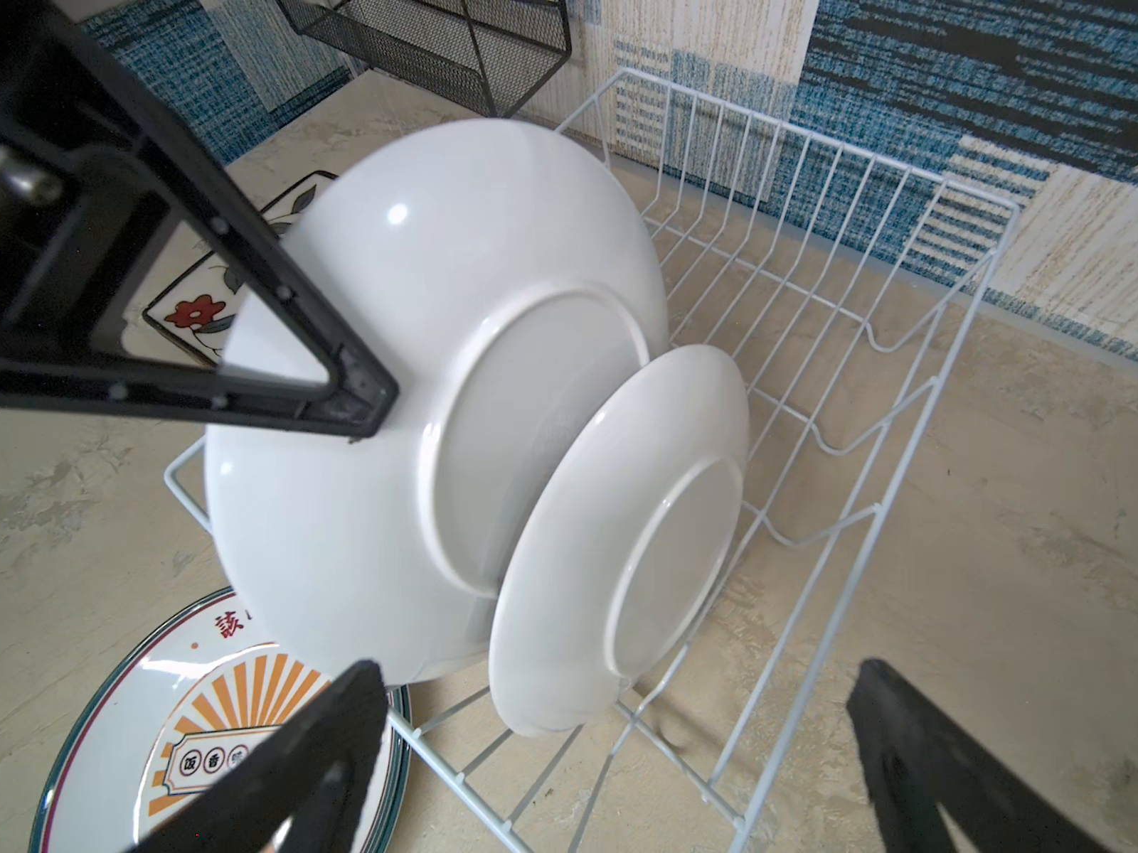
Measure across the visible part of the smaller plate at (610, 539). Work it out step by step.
Physical span ≈ 16.0 cm
Edges: (529, 736), (721, 352)
Apparent span = √((721 − 529)² + (736 − 352)²) = 429 px
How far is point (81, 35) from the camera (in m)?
0.077
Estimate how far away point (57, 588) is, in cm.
35.5
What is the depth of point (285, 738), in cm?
7.3
